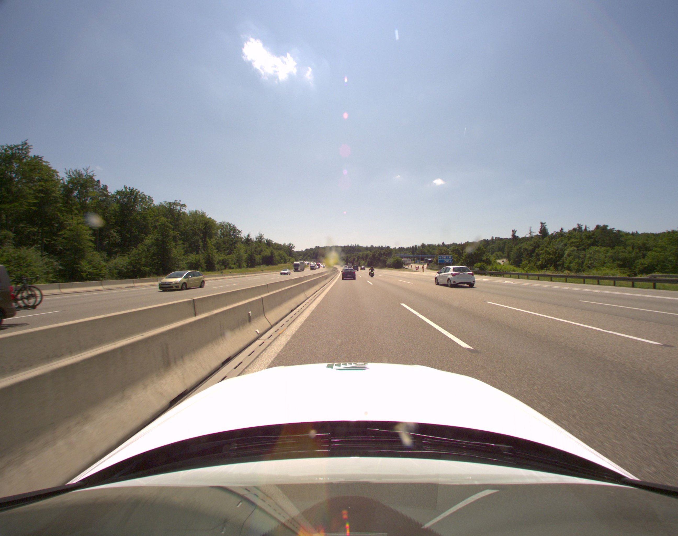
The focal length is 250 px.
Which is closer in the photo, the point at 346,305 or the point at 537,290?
the point at 346,305

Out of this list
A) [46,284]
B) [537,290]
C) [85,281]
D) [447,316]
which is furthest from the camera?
[537,290]

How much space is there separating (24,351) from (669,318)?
1285 centimetres

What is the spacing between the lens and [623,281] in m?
21.9

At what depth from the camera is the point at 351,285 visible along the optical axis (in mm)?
21300

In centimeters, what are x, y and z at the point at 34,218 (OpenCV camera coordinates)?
(-7475, -1145, 6134)

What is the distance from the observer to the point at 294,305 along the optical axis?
9.55 metres

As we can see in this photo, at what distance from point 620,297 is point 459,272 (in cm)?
705

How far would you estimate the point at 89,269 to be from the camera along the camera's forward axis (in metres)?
48.6

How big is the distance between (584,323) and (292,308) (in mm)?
8311

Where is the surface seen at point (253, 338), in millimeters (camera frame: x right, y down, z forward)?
(-1887, 1487, 5331)

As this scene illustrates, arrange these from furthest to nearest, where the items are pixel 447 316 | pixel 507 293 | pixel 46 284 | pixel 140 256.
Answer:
pixel 140 256, pixel 507 293, pixel 46 284, pixel 447 316

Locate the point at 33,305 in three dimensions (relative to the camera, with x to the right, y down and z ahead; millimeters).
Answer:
(-9693, 1206, 7934)

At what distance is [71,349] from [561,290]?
18657 millimetres

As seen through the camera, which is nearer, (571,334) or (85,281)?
(571,334)

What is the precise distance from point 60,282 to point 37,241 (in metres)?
84.8

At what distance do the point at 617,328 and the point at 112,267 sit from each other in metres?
79.3

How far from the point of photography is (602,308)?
814 cm

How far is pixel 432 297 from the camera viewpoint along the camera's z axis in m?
12.1

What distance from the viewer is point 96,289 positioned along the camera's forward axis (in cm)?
1002

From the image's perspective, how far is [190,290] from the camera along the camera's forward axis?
20.1 meters

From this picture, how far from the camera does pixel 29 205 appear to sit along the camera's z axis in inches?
2238

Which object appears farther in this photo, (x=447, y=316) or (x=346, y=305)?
(x=346, y=305)
